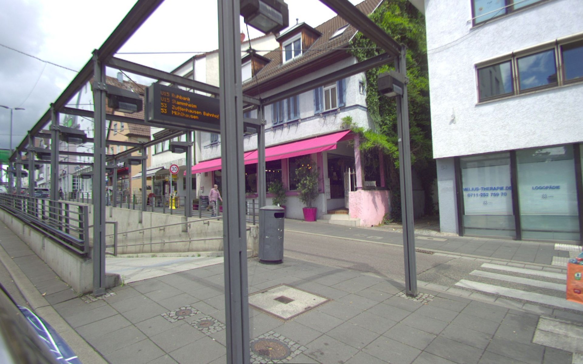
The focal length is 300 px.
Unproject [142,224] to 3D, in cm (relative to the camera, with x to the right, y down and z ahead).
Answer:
(-471, 139, 987)

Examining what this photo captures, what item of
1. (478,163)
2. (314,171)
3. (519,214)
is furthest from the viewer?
(314,171)

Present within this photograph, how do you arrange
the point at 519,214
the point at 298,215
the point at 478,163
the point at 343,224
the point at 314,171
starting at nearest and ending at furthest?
the point at 519,214 < the point at 478,163 < the point at 343,224 < the point at 314,171 < the point at 298,215

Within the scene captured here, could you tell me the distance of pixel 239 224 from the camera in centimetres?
1243

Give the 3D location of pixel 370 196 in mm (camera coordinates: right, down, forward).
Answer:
(3548, 646, 12788)

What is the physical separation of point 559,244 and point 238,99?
9482 millimetres

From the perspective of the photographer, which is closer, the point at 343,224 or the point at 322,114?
the point at 343,224

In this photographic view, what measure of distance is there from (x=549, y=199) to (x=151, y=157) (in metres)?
26.8

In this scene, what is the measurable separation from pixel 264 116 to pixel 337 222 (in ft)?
24.5

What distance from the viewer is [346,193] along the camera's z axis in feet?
46.0

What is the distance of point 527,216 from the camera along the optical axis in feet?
28.9

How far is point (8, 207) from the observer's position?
10.9 m

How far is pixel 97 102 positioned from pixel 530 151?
422 inches

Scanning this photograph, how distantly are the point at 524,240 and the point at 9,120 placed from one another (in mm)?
35915

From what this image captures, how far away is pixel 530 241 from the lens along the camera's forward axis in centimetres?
827

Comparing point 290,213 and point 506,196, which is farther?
point 290,213

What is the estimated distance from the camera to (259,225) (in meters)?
12.3

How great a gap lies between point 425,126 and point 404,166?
12.2 meters

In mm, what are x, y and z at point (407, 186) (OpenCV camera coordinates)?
(1636, 76, 4100)

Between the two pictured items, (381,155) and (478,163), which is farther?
(381,155)

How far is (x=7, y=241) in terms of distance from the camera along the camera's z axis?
7.55m

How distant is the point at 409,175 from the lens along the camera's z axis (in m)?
4.07

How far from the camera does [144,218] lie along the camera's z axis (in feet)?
32.2
